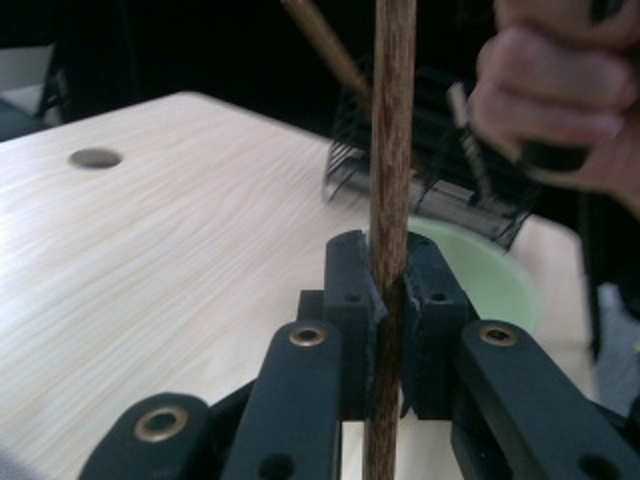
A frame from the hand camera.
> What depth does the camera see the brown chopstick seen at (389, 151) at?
8.4 cm.
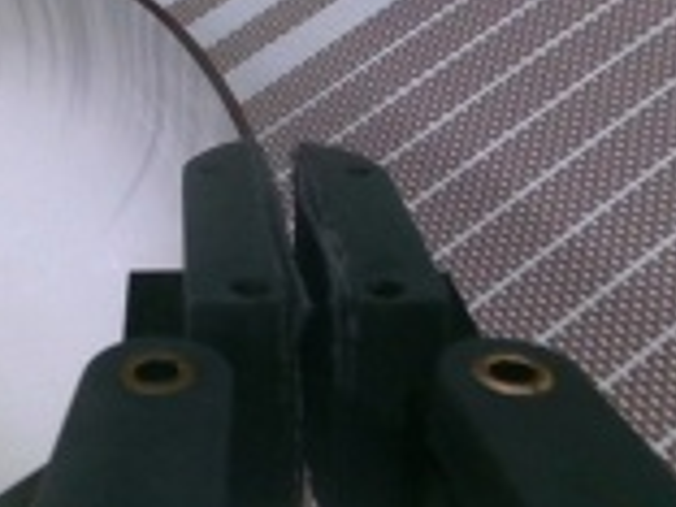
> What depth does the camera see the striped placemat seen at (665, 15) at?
21.6 cm.
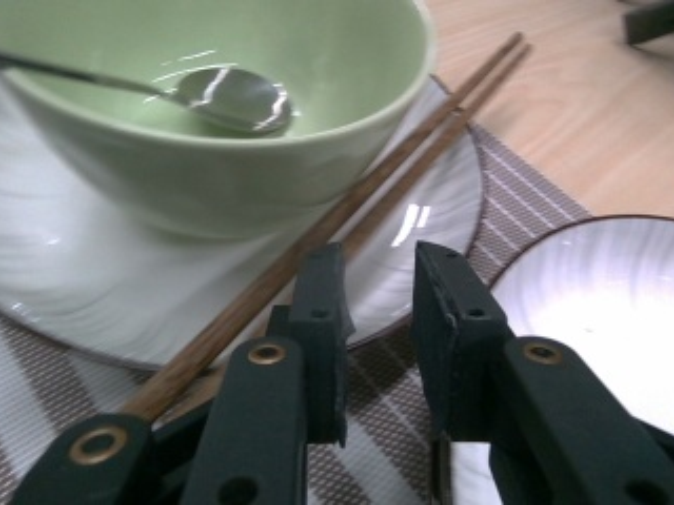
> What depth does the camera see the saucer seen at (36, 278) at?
13.4 cm.
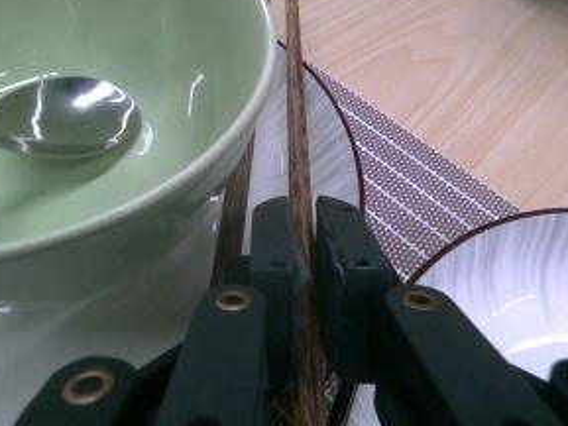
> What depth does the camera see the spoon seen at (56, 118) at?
13.7 cm.
